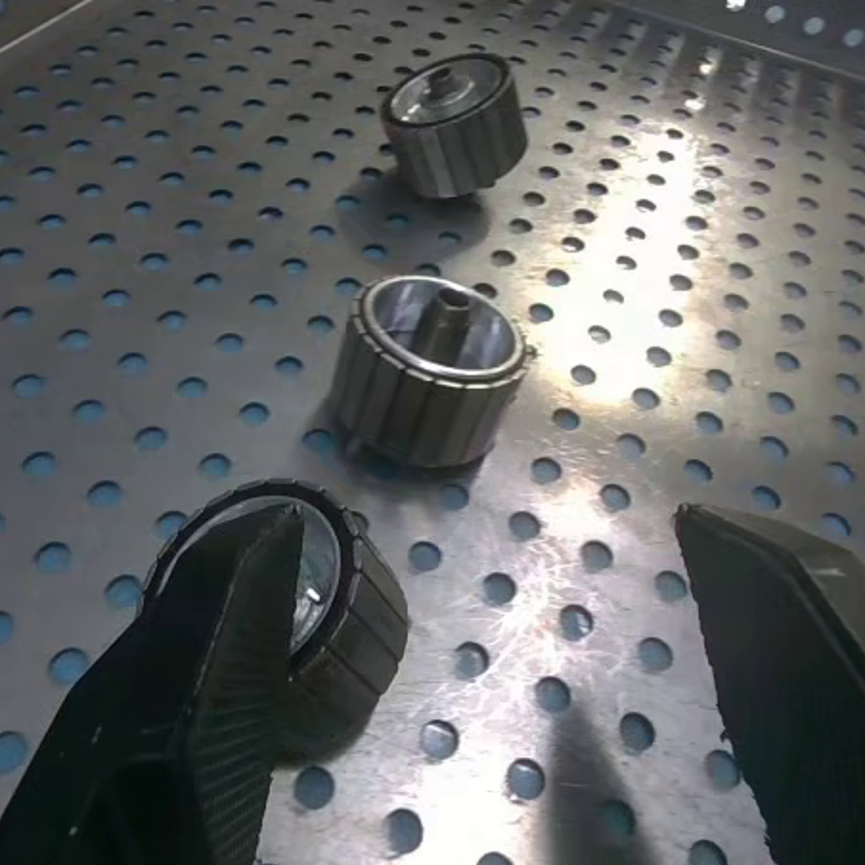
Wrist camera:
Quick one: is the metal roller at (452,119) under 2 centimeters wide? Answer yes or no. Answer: No
